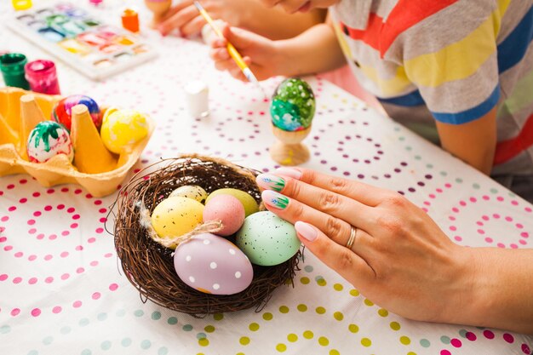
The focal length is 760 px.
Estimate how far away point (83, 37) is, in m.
0.945
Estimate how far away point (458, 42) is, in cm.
70.1
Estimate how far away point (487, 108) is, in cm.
73.9
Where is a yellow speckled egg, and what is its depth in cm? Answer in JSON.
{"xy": [176, 216], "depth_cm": 60.6}
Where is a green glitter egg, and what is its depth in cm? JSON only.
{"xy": [293, 105], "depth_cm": 71.9}
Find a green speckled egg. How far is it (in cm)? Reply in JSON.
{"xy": [267, 239], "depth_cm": 60.2}
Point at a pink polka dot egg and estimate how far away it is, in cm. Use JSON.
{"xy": [213, 265], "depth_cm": 58.1}
